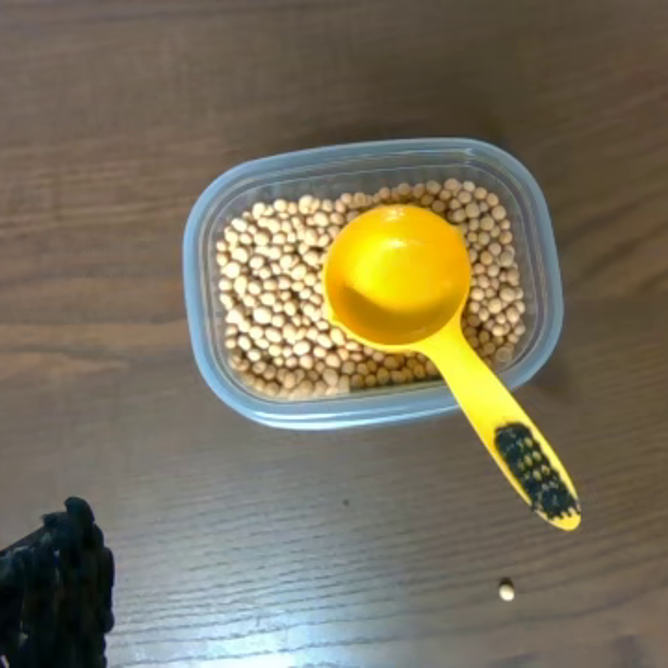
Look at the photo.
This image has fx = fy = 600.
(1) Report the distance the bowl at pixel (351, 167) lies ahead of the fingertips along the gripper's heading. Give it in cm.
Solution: 20.2 cm
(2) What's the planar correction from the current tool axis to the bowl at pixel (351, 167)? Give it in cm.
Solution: 1.8 cm left, then 2.6 cm up
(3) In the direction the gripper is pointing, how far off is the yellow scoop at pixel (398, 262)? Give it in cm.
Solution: 18.6 cm
